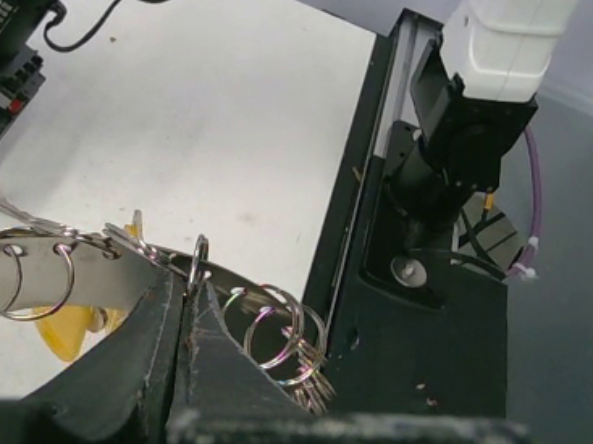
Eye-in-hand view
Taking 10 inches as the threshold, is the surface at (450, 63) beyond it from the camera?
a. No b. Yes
b
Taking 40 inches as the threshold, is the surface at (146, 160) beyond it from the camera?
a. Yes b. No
b
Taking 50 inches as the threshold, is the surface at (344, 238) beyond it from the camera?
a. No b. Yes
a
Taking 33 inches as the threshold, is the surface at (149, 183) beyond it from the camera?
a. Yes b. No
b
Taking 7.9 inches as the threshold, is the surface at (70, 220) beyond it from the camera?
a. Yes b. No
a
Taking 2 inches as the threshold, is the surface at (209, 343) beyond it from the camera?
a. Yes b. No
a
